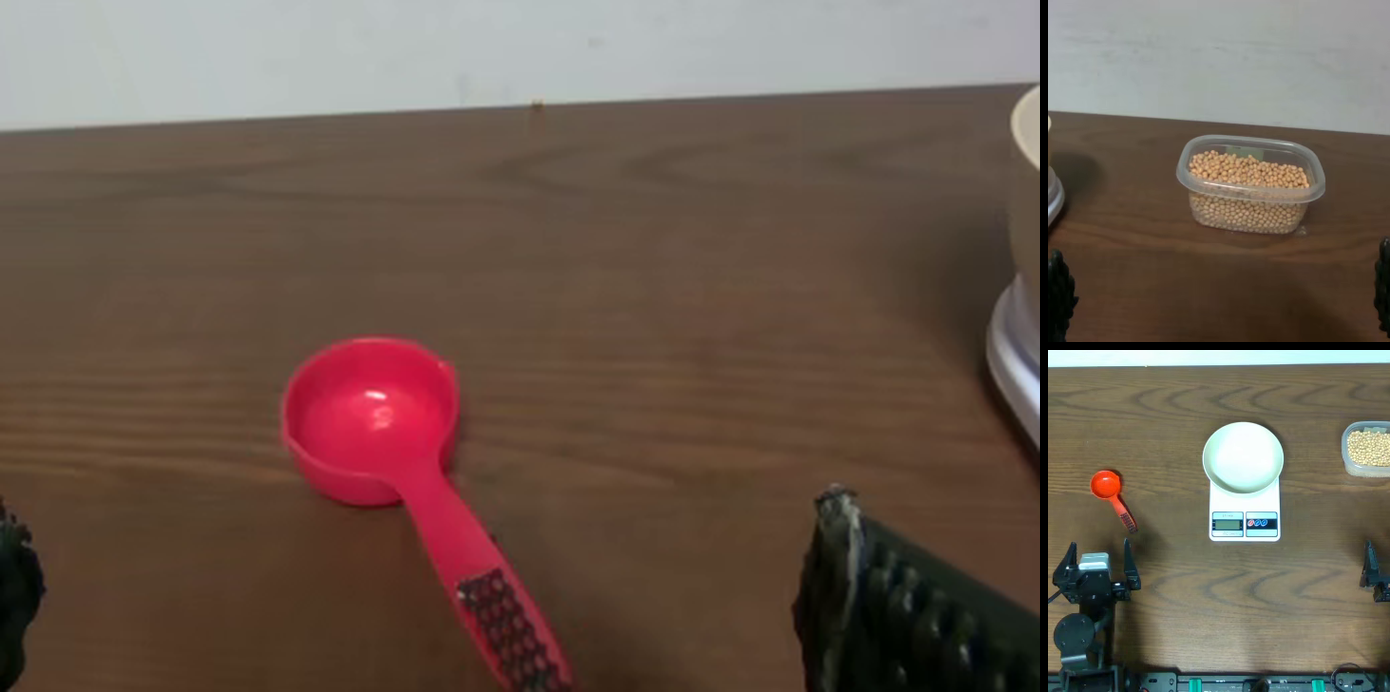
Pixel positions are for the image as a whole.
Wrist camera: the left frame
To line up with the red scoop at (394, 450), the gripper must shift left.
In the pointing direction, the distance still to close between the jaws and the red scoop at (394, 450) is 19.6 cm.
